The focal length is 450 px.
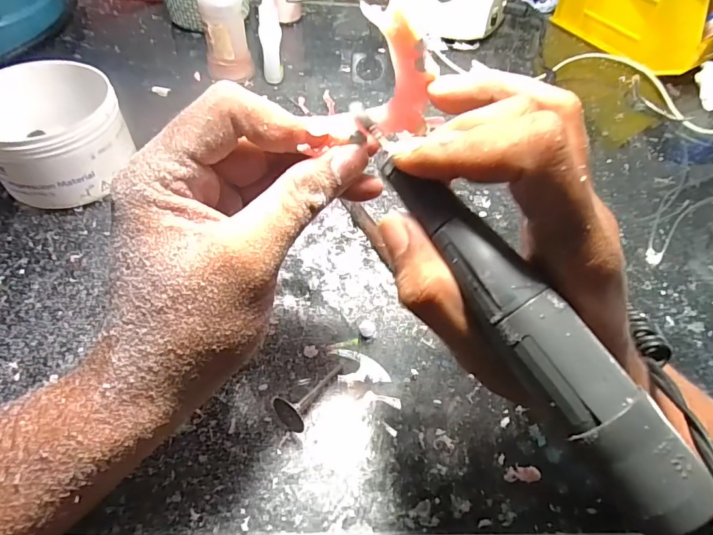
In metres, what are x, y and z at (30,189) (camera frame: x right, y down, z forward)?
(-0.216, -0.052, 0.307)

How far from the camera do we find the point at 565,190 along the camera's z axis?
0.130 metres

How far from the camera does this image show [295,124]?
17.6cm

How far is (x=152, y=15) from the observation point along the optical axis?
0.506 meters

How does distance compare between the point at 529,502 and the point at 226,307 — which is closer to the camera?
the point at 226,307

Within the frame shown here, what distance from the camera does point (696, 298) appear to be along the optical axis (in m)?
0.307

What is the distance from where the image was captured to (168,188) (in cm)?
16.4

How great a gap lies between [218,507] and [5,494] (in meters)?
0.089

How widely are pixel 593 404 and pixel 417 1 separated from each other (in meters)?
0.480

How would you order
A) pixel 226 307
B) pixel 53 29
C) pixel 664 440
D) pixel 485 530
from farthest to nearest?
pixel 53 29 → pixel 485 530 → pixel 226 307 → pixel 664 440

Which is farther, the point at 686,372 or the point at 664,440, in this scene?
the point at 686,372

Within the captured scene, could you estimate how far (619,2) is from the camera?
1.580 ft

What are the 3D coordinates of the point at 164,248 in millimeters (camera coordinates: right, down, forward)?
(-67, -7, 161)

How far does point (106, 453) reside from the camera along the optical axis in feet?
0.546

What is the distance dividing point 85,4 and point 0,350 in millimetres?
426

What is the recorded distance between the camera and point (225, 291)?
162 millimetres

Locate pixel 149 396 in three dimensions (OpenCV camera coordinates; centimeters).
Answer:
(-7.6, 4.7, 16.8)

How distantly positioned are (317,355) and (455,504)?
0.106 m

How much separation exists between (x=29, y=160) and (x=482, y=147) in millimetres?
292

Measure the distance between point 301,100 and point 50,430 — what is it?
1.099 feet

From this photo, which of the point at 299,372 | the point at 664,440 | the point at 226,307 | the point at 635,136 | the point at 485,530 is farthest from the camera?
the point at 635,136

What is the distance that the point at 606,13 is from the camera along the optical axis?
0.498 m

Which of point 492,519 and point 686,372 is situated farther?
point 686,372
